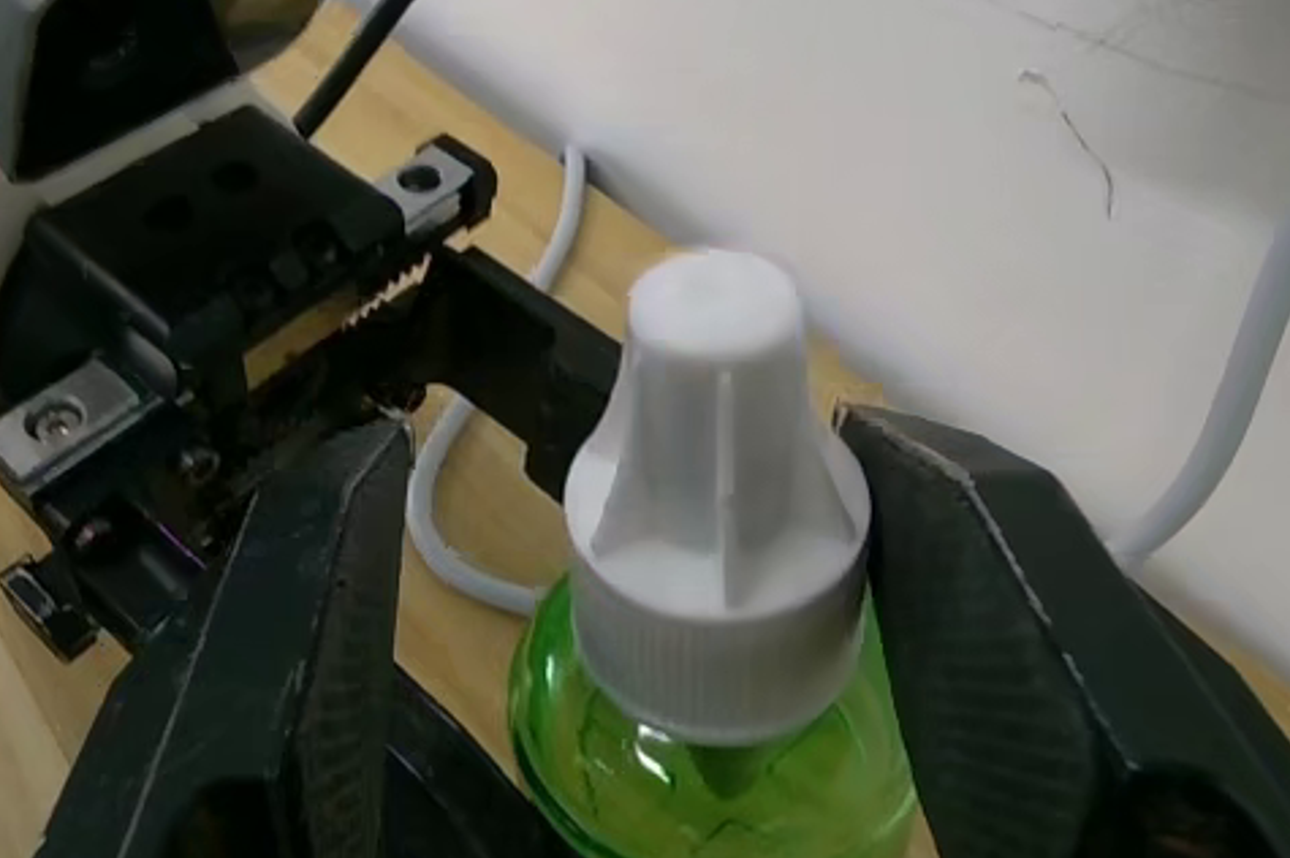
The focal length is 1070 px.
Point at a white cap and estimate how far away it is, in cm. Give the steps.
Position in the image: (718, 509)
Edge pixels: (566, 498), (867, 498)
Size in pixels = 867 − 566 = 301 px
True size ≈ 2.6 cm
Depth = focal length × true size / size in pixels = 1070 × 2.6 / 301 = 9.2 cm
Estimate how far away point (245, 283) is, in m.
0.126
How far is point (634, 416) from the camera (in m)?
0.085
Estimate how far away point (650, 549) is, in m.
0.091
